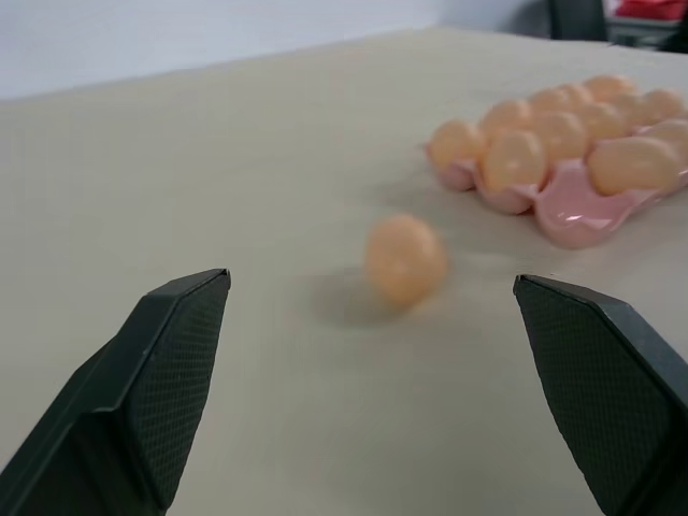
[request] How far back from the surface at (558, 397) is the surface at (670, 128) along the optical axis (m)? Answer in a sentence.
[reply] Measured from the camera, the surface at (670, 128) sits behind the surface at (558, 397) by 0.191 m.
[request] Which one is less deep in the scene, the surface at (559, 171) or the surface at (567, 359)? Answer in a sentence.
[reply] The nearer to the camera, of the surface at (559, 171) and the surface at (567, 359), is the surface at (567, 359).
[request] What is the distance between the camera and the surface at (149, 326) (m)? Answer in a sentence.
[reply] Relative to the camera, the surface at (149, 326) sits at a depth of 0.068 m.
[request] How far off is the surface at (670, 128) from the surface at (679, 372) (m)? Answer in a sentence.
[reply] A string stretched from the surface at (679, 372) to the surface at (670, 128) would measure 0.289 m.
